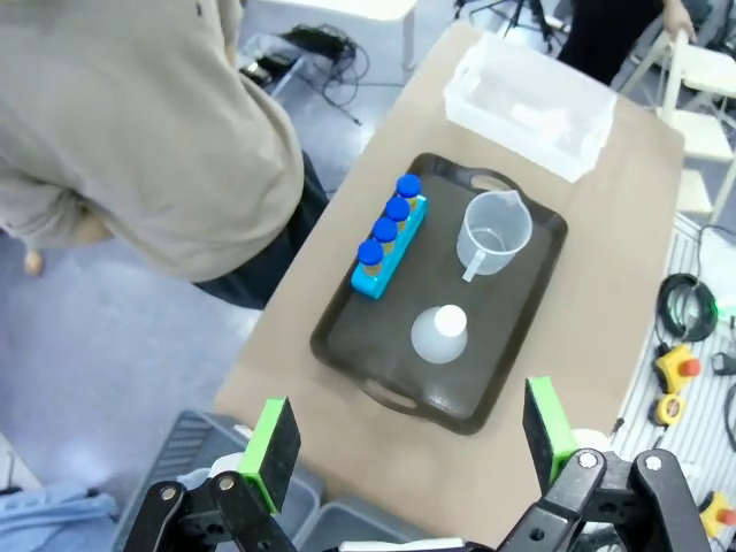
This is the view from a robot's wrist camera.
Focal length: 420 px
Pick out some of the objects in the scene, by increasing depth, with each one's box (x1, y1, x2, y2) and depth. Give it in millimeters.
- white plastic bottle: [411, 305, 468, 365], 499 mm
- gray plastic crate: [293, 496, 432, 552], 560 mm
- gray plastic crate: [112, 411, 324, 552], 567 mm
- blue tube rack: [351, 195, 429, 299], 600 mm
- dark brown tray: [310, 154, 567, 435], 636 mm
- clear plastic bin: [444, 32, 616, 182], 743 mm
- black cable coil: [657, 273, 718, 343], 744 mm

